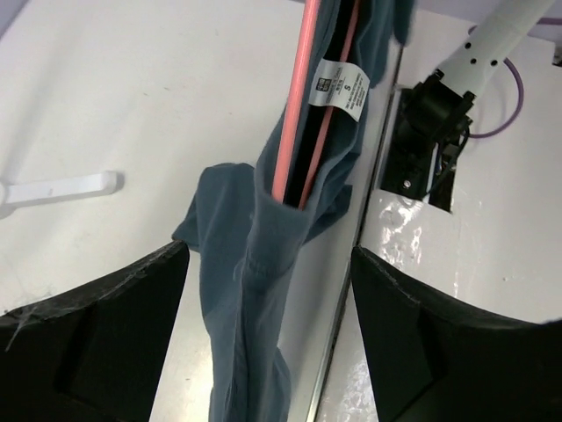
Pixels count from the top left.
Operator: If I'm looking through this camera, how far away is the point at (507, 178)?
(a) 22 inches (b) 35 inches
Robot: a
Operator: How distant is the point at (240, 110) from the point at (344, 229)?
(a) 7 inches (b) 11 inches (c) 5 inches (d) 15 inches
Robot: b
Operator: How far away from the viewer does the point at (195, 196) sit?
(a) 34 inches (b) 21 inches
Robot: b
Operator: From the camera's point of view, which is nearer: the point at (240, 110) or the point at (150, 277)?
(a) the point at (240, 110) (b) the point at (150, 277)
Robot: b
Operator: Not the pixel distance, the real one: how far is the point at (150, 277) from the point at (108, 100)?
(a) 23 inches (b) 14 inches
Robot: a
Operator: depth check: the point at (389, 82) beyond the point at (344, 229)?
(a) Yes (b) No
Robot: a
